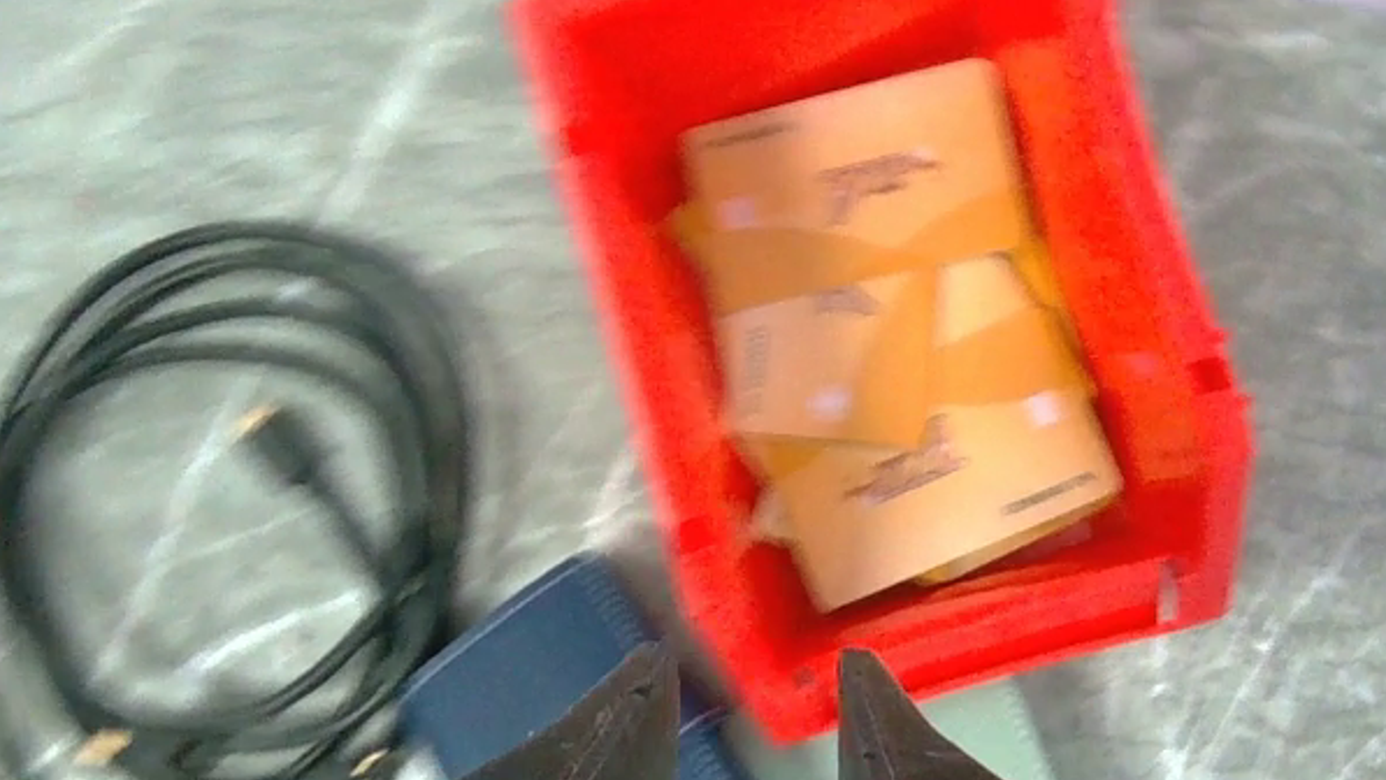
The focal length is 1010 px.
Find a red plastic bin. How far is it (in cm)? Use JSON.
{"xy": [653, 59], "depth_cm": 24.1}
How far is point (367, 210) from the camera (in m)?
0.302
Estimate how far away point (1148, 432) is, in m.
0.245
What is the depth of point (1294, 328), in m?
0.279
